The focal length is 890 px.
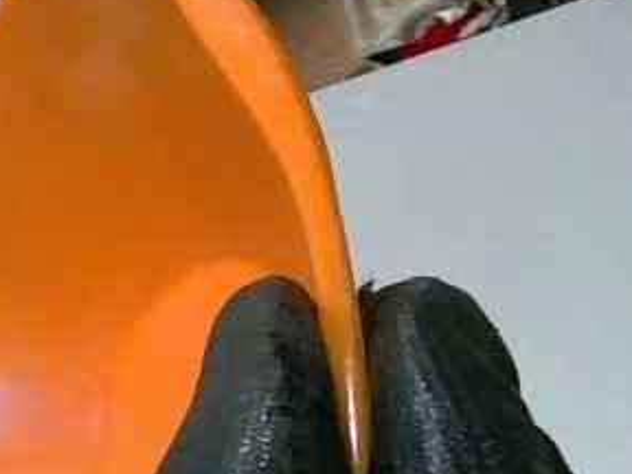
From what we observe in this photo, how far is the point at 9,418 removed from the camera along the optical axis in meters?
0.192

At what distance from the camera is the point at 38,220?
0.177 metres

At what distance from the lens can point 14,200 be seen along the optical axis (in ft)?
0.576

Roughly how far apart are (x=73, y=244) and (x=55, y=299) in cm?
1.5

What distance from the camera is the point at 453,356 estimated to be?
77 millimetres

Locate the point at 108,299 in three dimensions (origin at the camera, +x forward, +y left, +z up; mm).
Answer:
(181, 43, -13)

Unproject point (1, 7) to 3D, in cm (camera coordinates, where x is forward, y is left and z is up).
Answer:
(14.2, 5.1, 3.7)

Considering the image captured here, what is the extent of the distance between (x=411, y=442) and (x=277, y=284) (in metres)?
0.023

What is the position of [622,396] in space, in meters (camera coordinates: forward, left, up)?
(0.344, -0.115, -0.060)

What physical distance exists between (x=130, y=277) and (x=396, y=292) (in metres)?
0.100

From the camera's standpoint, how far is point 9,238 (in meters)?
0.181

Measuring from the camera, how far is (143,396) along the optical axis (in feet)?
0.585

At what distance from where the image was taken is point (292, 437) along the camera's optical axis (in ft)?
0.217

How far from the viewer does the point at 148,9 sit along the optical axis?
12.5cm

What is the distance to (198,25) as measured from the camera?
0.100 m

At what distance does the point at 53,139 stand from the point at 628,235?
0.347 metres
